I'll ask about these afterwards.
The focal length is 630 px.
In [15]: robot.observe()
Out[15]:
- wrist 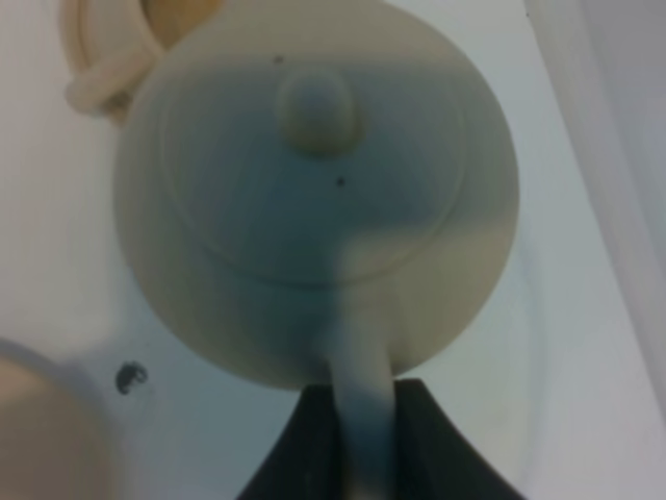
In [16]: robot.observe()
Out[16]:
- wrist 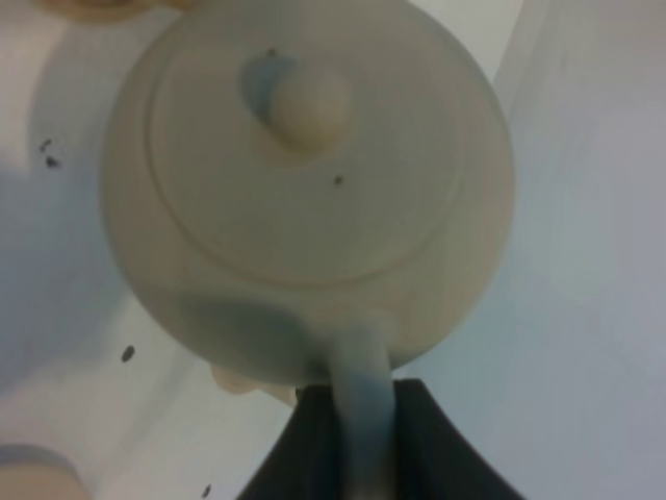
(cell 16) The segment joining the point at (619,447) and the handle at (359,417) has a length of 0.43 m.
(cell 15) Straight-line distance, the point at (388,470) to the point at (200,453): 0.14 m.
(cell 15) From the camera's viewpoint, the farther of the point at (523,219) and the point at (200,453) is the point at (523,219).
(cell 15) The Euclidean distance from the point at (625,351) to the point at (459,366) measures 0.12 m.
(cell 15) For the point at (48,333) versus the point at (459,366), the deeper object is the point at (459,366).
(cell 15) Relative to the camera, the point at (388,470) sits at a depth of 0.10 m.
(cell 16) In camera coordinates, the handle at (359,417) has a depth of 0.10 m.
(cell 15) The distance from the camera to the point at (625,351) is 0.35 m.
